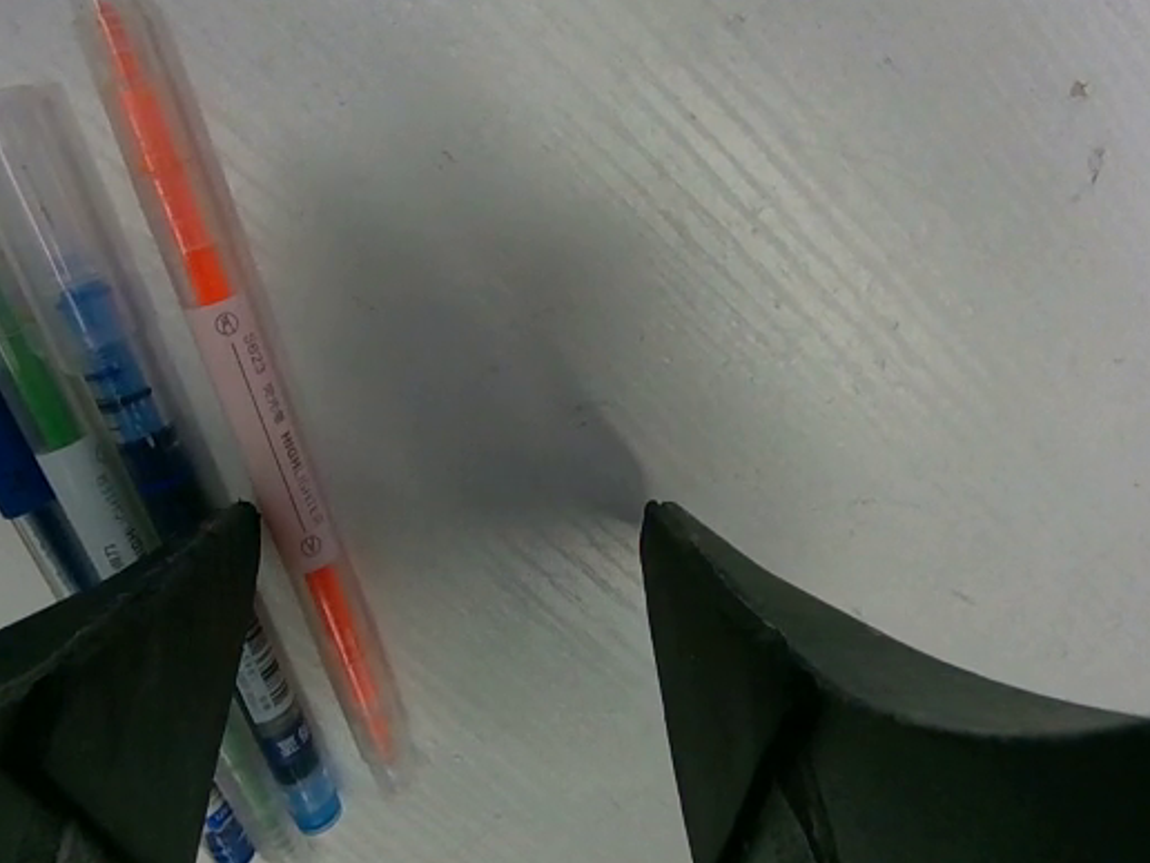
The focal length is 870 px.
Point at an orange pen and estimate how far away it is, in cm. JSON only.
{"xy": [141, 76], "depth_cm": 13.1}
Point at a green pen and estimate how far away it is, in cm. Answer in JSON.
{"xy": [96, 498], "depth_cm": 14.5}
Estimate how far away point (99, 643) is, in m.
0.088
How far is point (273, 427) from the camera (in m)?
0.149
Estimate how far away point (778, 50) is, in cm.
13.2
